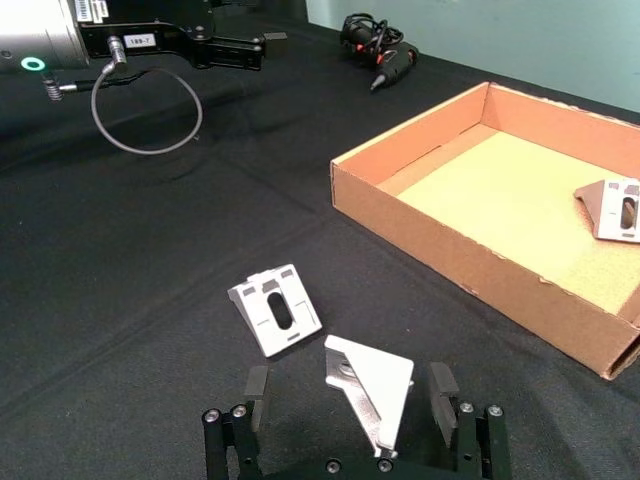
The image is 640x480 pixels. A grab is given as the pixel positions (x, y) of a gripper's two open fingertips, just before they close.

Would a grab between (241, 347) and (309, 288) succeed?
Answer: Yes

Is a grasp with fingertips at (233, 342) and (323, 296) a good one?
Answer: Yes

